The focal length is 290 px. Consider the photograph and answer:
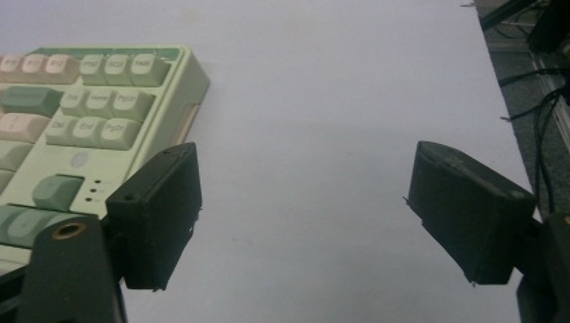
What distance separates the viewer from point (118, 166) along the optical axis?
0.503ft

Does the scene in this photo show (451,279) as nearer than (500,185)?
No

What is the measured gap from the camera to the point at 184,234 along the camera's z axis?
0.280 ft

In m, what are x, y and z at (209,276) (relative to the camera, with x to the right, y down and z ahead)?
(-0.037, 0.056, 0.142)

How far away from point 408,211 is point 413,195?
0.210 feet

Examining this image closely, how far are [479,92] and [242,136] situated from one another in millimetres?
152

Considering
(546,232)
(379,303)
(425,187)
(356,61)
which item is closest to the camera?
(546,232)

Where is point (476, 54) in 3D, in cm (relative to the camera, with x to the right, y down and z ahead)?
(13.3, -7.4, 20.2)

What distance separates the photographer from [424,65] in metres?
0.202

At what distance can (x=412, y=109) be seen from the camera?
7.16 inches

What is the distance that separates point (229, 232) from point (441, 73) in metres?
0.171

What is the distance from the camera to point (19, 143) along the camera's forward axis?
166 millimetres

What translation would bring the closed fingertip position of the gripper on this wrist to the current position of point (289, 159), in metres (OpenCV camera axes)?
(-0.006, -0.008, 0.060)

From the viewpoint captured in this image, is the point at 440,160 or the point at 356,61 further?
the point at 356,61

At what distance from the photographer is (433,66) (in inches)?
7.89

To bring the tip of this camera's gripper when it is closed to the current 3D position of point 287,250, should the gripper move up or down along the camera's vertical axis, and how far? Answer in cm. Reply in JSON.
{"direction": "down", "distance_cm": 3.7}

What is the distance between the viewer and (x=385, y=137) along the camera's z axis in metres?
0.173

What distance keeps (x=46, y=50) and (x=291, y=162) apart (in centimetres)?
20.1

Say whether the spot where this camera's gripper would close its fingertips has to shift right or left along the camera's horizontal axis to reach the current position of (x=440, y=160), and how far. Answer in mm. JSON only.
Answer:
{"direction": "right", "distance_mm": 34}

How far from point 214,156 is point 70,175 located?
76mm

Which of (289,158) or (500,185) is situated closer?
(500,185)

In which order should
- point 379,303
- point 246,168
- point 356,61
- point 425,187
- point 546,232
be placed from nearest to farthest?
point 546,232, point 425,187, point 379,303, point 246,168, point 356,61

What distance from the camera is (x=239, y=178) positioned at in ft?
0.558

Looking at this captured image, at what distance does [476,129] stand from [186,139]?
177mm

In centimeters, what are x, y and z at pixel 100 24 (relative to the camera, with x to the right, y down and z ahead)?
(-18.4, -13.6, 28.9)

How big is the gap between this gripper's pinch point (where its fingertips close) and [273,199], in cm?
5.2

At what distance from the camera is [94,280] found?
5.2 cm
